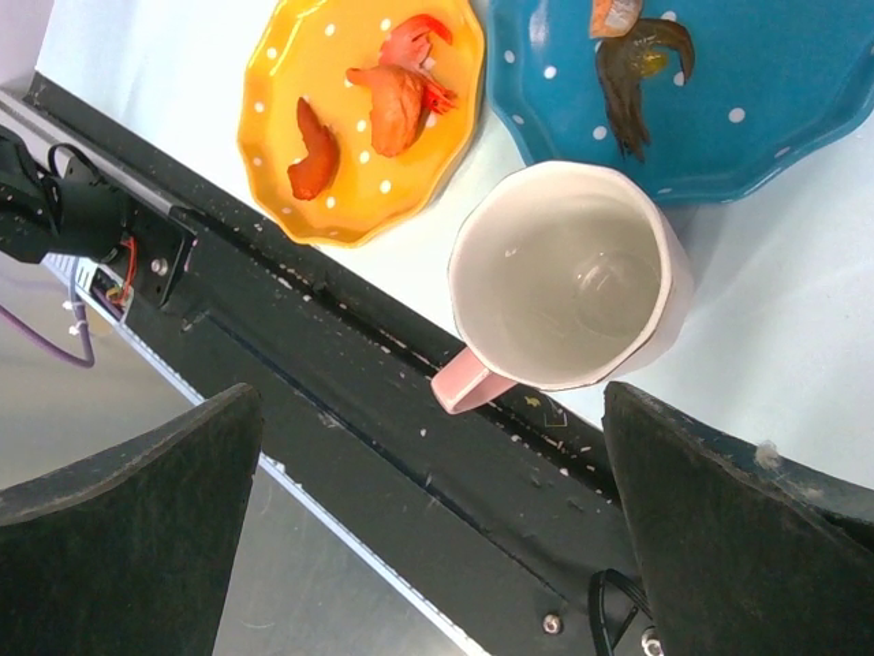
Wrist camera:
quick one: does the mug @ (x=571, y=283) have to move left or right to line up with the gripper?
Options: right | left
left
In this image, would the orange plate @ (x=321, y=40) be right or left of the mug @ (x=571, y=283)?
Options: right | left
left
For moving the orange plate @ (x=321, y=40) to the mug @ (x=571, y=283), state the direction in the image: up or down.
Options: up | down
down
